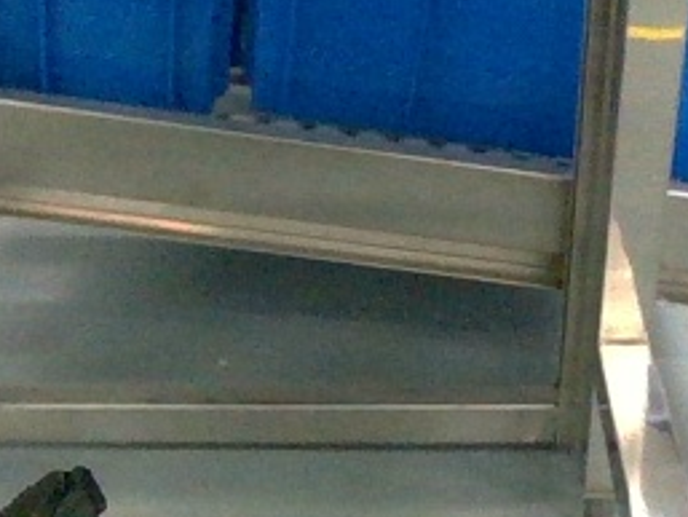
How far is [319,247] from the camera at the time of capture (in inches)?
35.63

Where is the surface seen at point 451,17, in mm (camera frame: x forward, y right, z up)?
(844, 84, 190)

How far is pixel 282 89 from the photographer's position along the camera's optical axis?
0.884 meters

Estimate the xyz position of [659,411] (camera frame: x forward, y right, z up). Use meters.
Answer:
(0.718, 0.215, -0.104)

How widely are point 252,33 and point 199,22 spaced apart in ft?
0.139

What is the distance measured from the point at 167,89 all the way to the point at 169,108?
0.054 feet

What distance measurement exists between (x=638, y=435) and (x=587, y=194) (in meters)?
0.178

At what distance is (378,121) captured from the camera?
0.898 m

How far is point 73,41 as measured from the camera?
0.872 meters

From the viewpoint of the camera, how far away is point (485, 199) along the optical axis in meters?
0.866

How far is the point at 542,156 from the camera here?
90.5cm

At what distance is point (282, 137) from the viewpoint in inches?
33.66

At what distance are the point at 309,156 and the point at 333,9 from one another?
0.116 metres

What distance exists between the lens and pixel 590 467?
83.9cm

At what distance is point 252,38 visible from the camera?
2.827 feet

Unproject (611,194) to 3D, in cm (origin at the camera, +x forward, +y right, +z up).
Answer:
(72.3, 18.2, 4.4)
